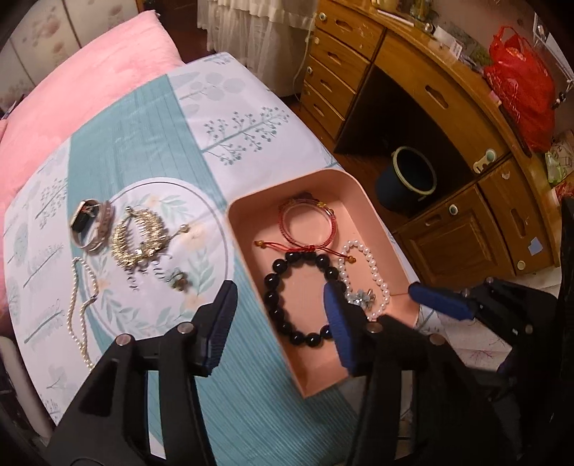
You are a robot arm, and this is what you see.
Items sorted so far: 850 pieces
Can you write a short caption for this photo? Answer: A black gripper hovers over a bed where bracelets and other jewellery lie in and around a pink container.
Is it the bedspread near (201, 108) or the pink tray near (248, 222) that's farther from the camera? Answer: bedspread
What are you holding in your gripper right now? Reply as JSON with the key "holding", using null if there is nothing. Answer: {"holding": null}
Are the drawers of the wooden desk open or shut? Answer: Shut
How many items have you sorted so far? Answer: 850 pieces
